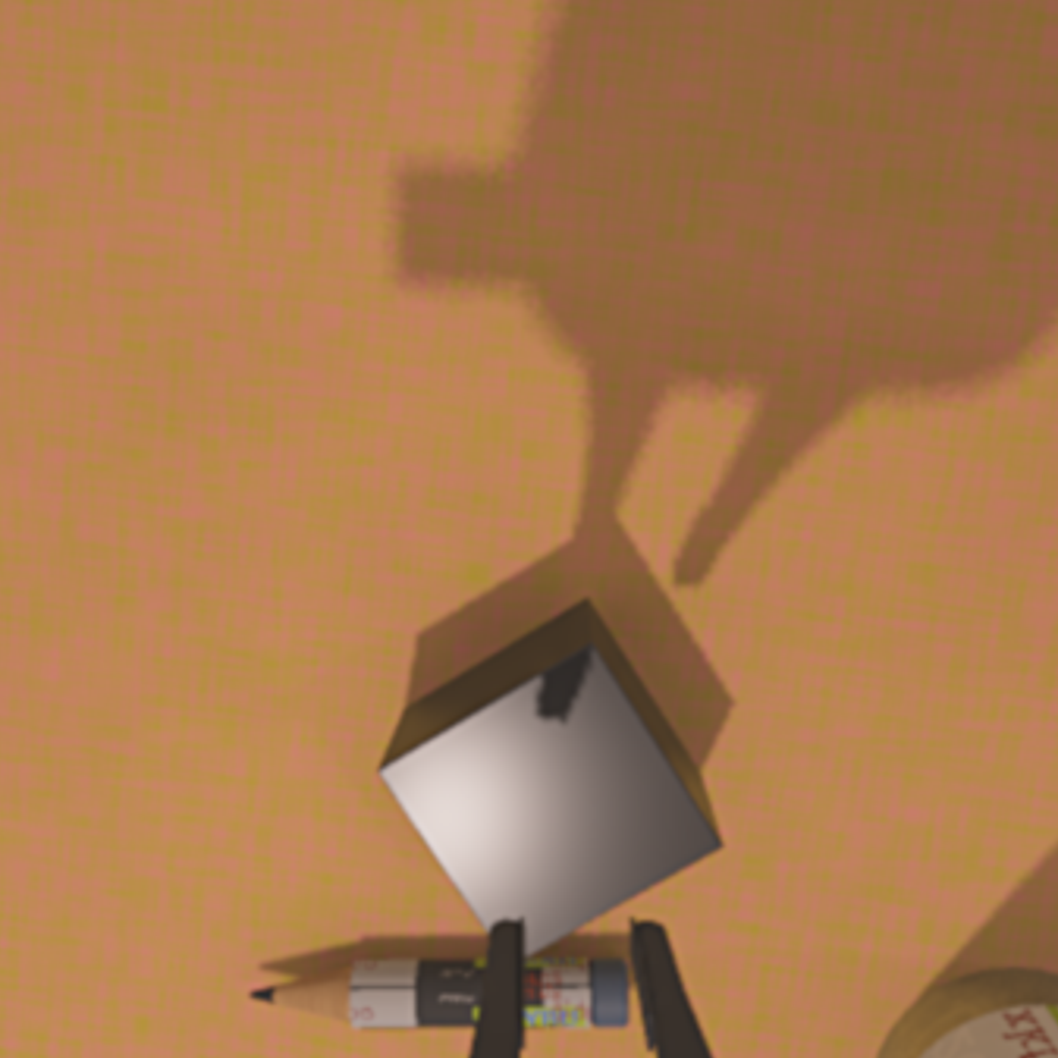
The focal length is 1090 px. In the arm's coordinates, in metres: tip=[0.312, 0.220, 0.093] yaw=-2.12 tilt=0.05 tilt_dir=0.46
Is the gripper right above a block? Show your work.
Block: at (550, 780)
Spot straight below the gripper: (574, 814)
Gap right in the image ≈ -0.005 m
Gap up in the image ≈ 0.008 m
Image right, in the arm's axes = (cos(yaw), sin(yaw)) = (cos(-2.12), sin(-2.12)) = (-0.522, -0.853)
Image up, in the arm's axes = (-sin(yaw), cos(yaw)) = (0.853, -0.522)
Move = gap right × image right + gap up × image up = -0.005 × (-0.522, -0.853) + 0.008 × (0.853, -0.522) = (0.009, 0.000) m
Goal = tip + move = (0.312, 0.220) + (0.009, 0.000) = (0.321, 0.220) m
Length of the move = √(0.009² + 0.000²) = 0.009 m
Lined up (within 0.02 m)? 0.009 < 0.02, so yes
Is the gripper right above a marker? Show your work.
Marker: at (456, 993)
Spot straight below the gripper: (574, 814)
Gap right in the image ≈ -0.026 m
Gap up in the image ≈ -0.056 m
Image right, in the arm's axes = (cos(yaw), sin(yaw)) = (cos(-2.12), sin(-2.12)) = (-0.522, -0.853)
Image up, in the arm's axes = (-sin(yaw), cos(yaw)) = (0.853, -0.522)
Move = gap right × image right + gap up × image up = -0.026 × (-0.522, -0.853) + (-0.056) × (0.853, -0.522) = (-0.034, 0.051) m
Goal = tip + move = (0.312, 0.220) + (-0.034, 0.051) = (0.278, 0.271) m
Length of the move = √((-0.034)² + 0.051²) = 0.061 m
Lined up (within 0.02 m)? 0.061 ≥ 0.02, so no
